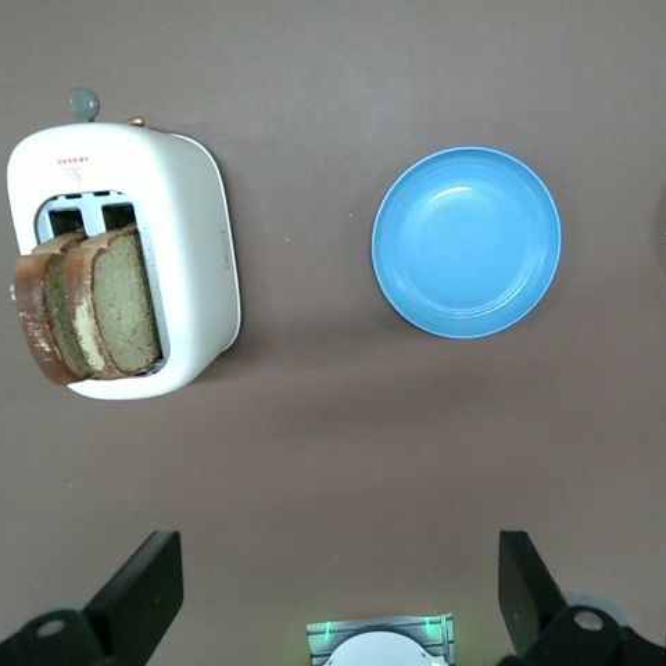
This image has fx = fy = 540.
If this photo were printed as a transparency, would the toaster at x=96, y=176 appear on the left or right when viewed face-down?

Right.

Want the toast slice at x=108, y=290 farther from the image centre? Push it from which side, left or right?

Right.

